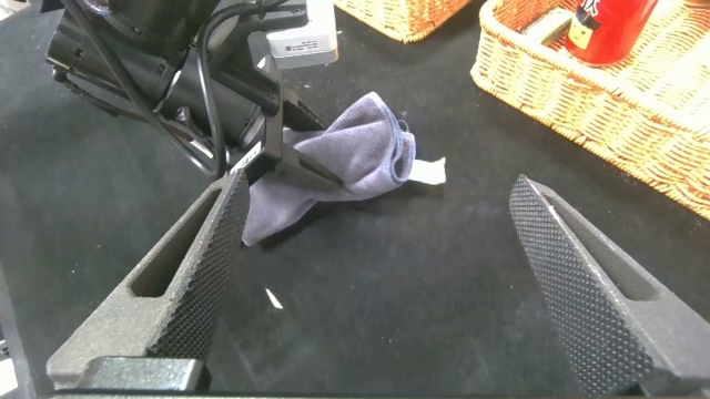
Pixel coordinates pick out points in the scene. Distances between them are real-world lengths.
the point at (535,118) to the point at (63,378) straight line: 354 millimeters
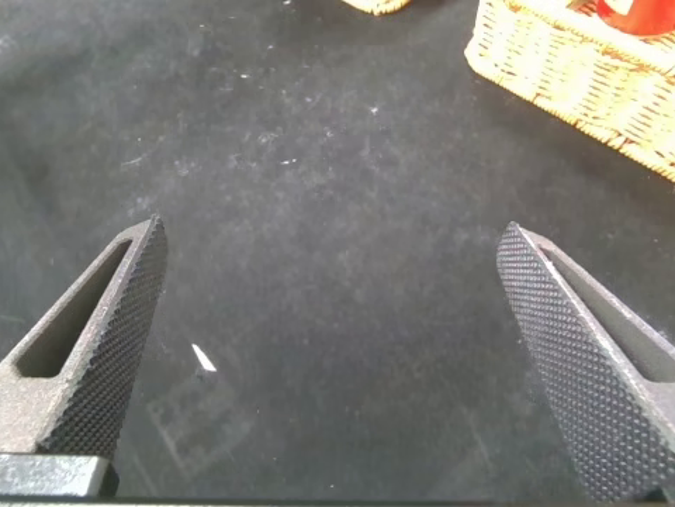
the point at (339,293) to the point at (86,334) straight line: 196 millimeters
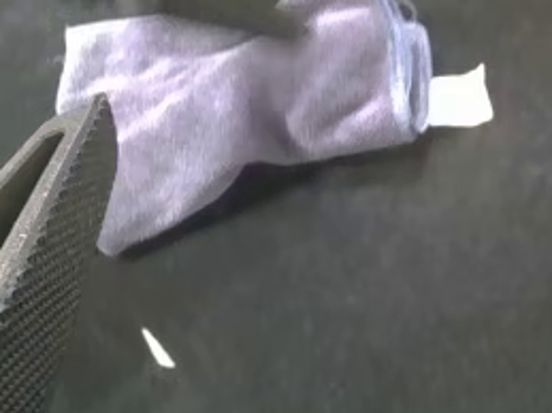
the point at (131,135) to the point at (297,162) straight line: 73 millimeters
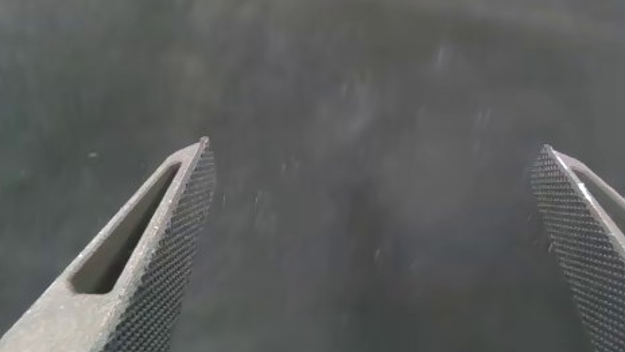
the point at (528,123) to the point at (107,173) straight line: 248 millimeters
